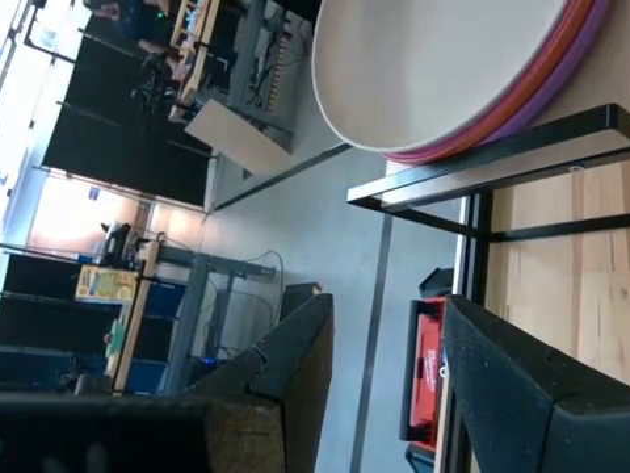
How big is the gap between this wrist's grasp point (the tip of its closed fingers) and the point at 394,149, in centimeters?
16.7

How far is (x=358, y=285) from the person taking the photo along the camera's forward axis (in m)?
2.19

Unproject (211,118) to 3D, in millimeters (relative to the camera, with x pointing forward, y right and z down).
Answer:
(3421, -798, -920)

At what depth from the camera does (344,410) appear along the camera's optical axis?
6.695ft

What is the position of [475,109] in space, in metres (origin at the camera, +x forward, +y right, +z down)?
(0.208, 0.081, -0.064)

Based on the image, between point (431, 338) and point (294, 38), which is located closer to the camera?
point (431, 338)

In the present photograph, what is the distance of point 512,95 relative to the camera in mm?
200

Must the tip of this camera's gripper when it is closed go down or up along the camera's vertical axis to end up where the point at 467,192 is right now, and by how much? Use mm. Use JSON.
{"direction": "up", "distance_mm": 50}

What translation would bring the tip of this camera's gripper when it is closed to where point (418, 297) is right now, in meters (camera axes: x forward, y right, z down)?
(1.674, 0.421, 0.241)

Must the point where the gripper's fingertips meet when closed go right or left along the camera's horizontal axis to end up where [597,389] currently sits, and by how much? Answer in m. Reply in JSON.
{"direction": "right", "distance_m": 0.020}

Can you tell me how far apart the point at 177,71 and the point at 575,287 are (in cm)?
357.4

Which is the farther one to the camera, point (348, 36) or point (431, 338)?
point (431, 338)

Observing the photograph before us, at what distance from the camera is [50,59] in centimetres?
372.2

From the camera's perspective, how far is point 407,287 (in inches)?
73.27

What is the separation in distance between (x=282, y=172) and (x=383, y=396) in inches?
86.35

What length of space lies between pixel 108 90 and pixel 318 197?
2.38 meters

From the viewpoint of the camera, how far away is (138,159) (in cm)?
409.2

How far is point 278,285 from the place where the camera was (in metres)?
3.07

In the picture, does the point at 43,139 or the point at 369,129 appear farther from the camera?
the point at 43,139

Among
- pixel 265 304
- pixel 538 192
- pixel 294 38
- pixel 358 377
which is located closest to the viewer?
pixel 538 192

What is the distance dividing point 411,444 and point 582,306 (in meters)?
0.87

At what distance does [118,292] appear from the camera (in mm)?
2747

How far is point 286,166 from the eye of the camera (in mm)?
3541

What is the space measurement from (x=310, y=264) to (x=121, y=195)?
2.19 m

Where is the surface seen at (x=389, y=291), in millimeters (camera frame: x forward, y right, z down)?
(1968, 350, 255)

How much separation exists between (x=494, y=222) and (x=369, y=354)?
166.1 centimetres

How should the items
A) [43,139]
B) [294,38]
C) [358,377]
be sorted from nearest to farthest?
1. [358,377]
2. [43,139]
3. [294,38]
